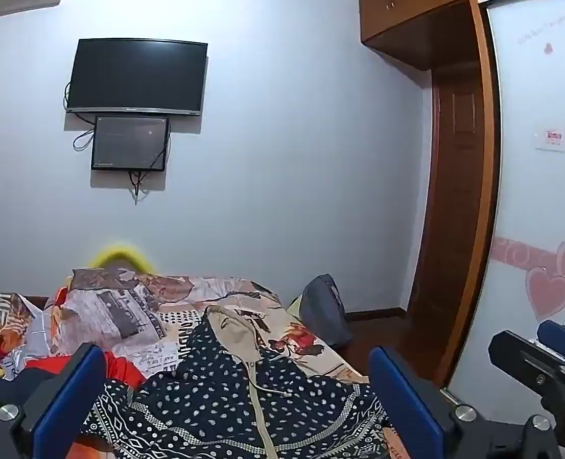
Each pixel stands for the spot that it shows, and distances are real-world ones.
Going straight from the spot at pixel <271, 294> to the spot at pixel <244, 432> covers 0.73 m.
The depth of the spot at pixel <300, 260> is 1.99 m.
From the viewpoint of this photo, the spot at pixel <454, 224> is 1.99 m away.
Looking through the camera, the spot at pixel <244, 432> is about 0.43 m away.
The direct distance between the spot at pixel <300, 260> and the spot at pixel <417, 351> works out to 1.01 m.
